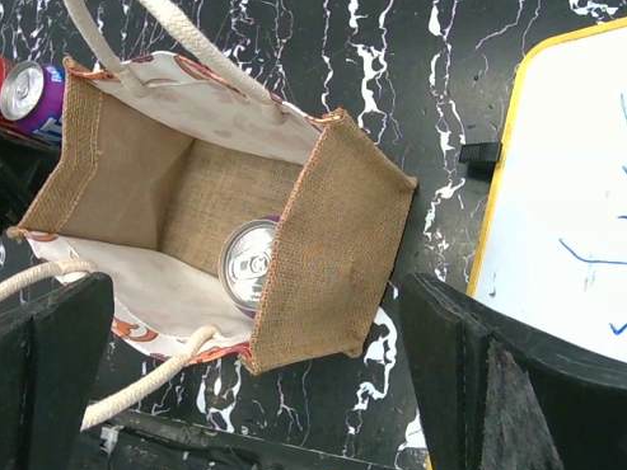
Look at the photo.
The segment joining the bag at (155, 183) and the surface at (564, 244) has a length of 303 millimetres.
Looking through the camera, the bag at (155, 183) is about 412 millimetres away.
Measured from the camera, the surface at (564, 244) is 283 millimetres away.
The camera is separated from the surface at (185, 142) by 435 millimetres.
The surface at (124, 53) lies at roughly 526 millimetres from the camera.
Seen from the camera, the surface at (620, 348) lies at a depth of 248 millimetres.
